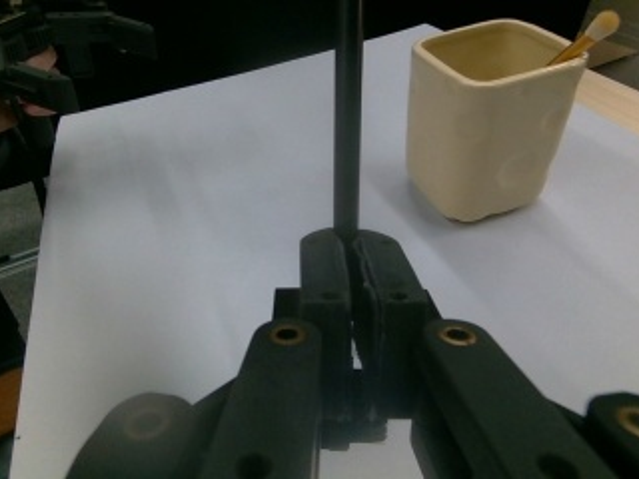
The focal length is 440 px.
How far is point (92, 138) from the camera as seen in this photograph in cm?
46.9

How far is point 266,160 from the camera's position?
0.403 metres

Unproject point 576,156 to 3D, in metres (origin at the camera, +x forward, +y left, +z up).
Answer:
(0.360, -0.210, 0.068)

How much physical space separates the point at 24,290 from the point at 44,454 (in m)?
1.301

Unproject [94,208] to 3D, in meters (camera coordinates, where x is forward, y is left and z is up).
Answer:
(0.376, 0.198, 0.027)

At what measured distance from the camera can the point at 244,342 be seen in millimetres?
265

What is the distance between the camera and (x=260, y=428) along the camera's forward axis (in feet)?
0.169

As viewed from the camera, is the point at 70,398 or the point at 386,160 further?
the point at 386,160

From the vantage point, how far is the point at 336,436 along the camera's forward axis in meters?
0.087

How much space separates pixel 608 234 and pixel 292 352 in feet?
1.002

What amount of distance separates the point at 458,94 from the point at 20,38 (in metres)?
0.296

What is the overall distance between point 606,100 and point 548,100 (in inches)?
10.12

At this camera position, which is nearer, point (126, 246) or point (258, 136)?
point (126, 246)

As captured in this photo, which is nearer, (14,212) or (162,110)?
(162,110)

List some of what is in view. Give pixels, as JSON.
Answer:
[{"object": "black stick", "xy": [346, 120]}]

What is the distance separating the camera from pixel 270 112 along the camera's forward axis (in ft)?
1.528

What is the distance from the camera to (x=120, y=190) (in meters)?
0.391

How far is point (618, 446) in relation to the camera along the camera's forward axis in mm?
53
